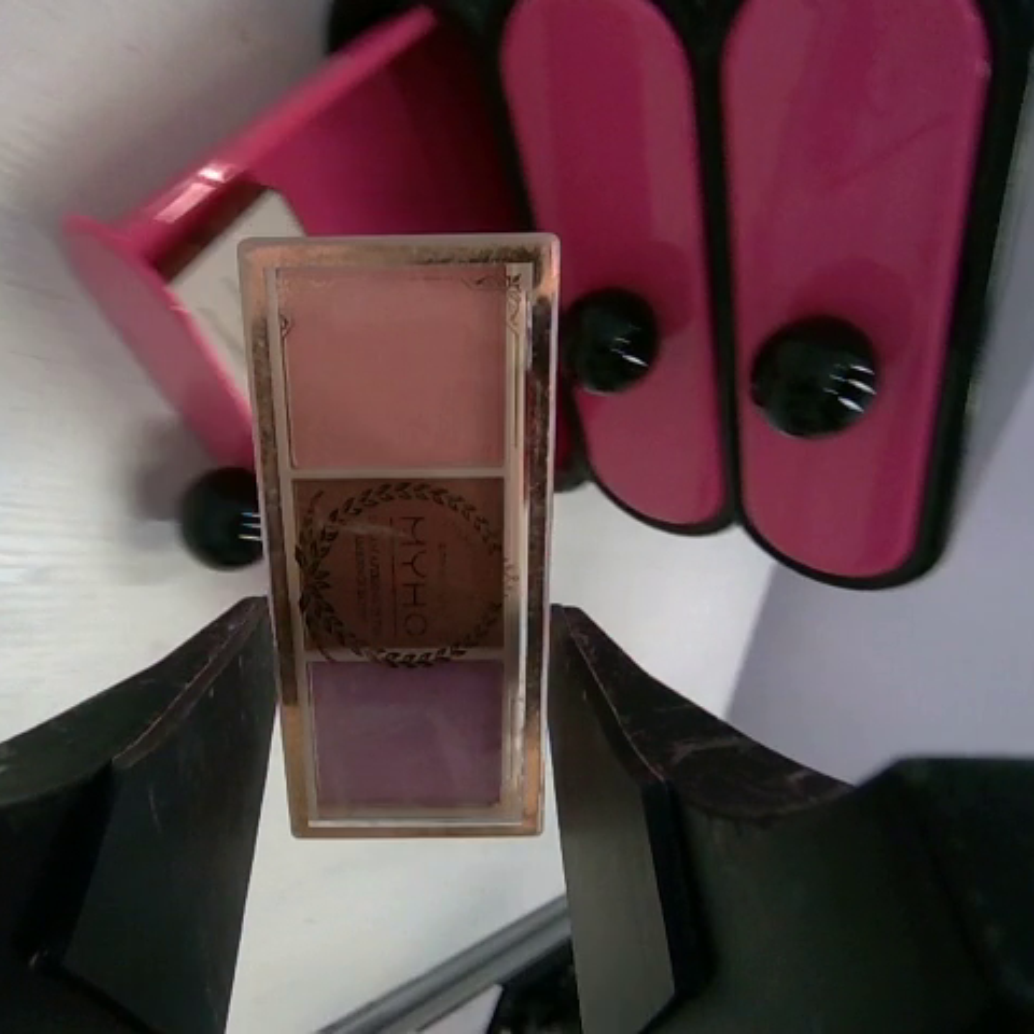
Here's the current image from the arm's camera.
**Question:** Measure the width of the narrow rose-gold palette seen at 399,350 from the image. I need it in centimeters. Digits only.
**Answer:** 4.5

